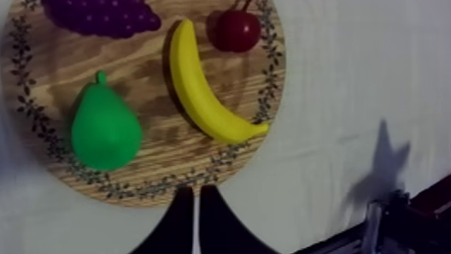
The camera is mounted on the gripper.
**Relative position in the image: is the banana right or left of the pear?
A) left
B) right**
B

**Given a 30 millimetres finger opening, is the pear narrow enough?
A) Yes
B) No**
B

